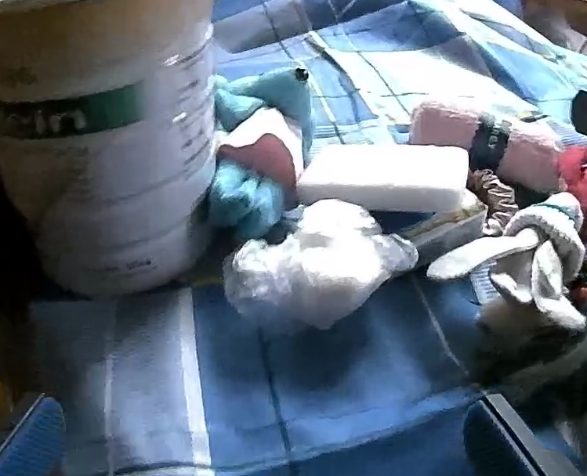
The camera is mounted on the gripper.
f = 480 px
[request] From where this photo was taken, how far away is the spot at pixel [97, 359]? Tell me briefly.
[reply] 21.7 cm, roughly.
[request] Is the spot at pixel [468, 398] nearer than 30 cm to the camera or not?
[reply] yes
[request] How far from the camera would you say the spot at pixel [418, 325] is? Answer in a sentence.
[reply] It's roughly 25.1 cm from the lens.
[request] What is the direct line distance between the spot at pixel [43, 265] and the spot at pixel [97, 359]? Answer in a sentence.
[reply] It comes to 6.8 cm.
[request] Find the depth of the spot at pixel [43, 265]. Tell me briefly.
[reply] About 24.2 cm.
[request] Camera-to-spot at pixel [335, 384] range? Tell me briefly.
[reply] 22.0 cm.
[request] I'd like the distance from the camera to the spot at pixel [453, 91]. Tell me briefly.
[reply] Around 45.4 cm.
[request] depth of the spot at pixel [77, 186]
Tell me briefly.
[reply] Looks like 19.8 cm.
